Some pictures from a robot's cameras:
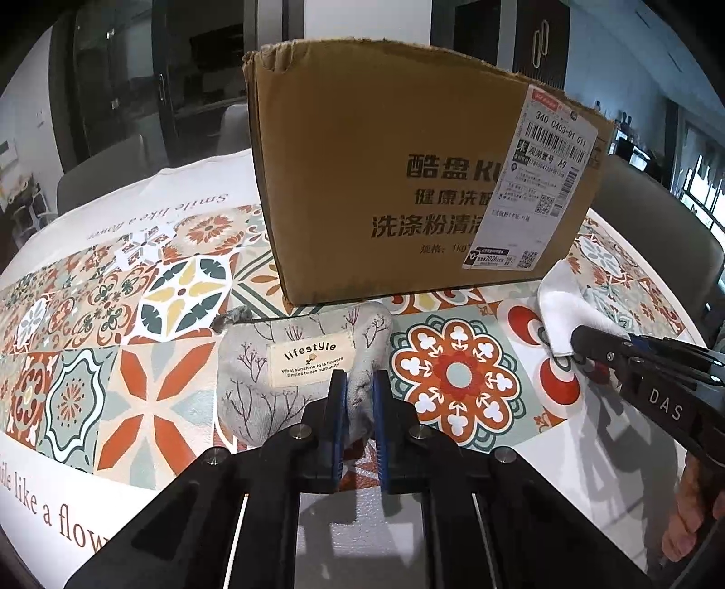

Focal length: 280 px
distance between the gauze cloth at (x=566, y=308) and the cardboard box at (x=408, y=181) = 5.6 in.
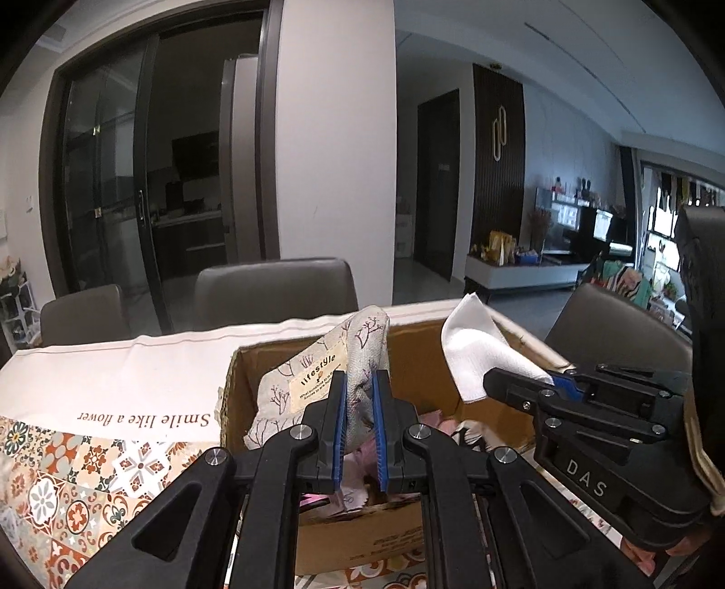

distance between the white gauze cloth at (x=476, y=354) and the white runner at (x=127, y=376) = 21.2 in.
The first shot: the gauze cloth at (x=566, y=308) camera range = 6.2 in.
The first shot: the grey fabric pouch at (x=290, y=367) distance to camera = 5.1 in.
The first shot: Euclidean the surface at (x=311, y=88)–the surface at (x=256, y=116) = 1.0 in.
